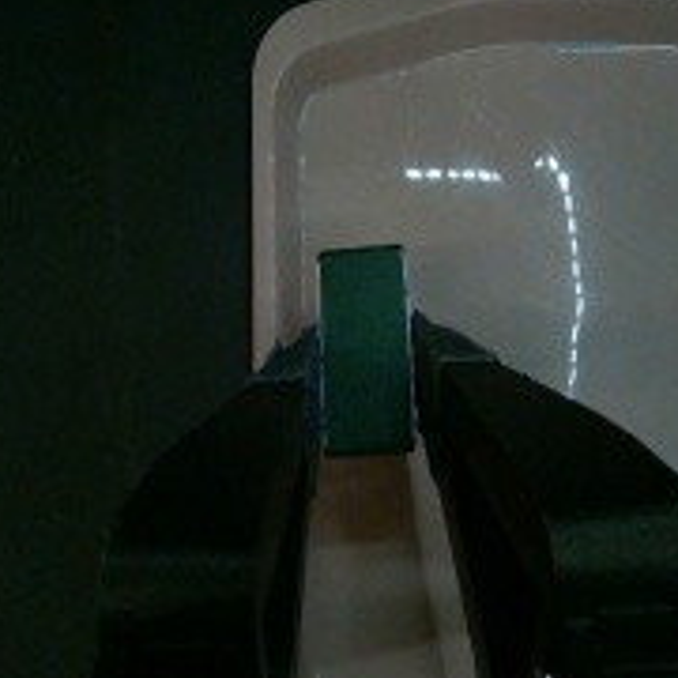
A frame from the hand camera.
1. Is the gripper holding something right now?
Yes, the gripper is holding something between its fingers.
2. Does the spot at (239,62) sit beyond the 3.6 inches mark from the camera? Yes or no?
yes
3. In three-dimensional space, how far apart are the spot at (570,137) and the spot at (480,269)? Tell me briefly.
I'd say 1.6 inches.
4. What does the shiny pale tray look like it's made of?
Probably smooth plastic
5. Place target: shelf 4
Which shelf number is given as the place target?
The place target is shelf 4.
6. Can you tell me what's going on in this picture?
A dark two-fingered gripper holds a green rectangular block over a pale, shiny tray on a dark surface.
7. What is the Euclidean distance between the spot at (43,472) and the spot @ (627,254)? Tell me briefly.
roughly 6.9 inches
